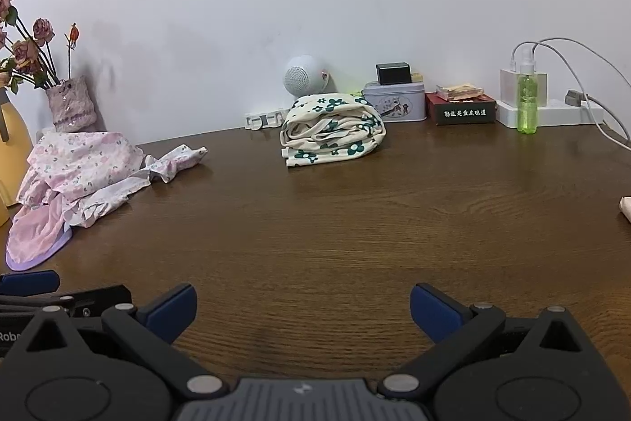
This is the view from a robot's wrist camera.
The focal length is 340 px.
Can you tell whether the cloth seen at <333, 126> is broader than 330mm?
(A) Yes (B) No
B

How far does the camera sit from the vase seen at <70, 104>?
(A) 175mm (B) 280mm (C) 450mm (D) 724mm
D

